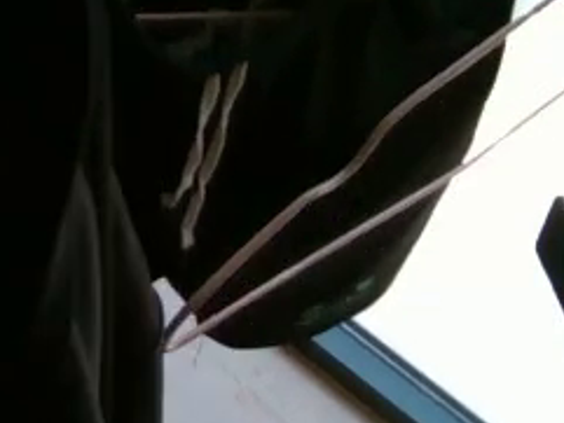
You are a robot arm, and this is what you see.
> Let me know the depth of the surface at (237, 108).
approximately 52.3 cm
> Let me know the depth of the surface at (516, 244).
approximately 128.1 cm
> Let me know the depth of the surface at (317, 178).
approximately 62.3 cm
> Let me know the depth of the surface at (434, 78).
approximately 56.2 cm
> Let me know the depth of the surface at (317, 302).
approximately 74.5 cm
> Let me know the depth of the surface at (494, 307).
approximately 137.7 cm
> Range to the surface at (256, 19)?
approximately 47.8 cm
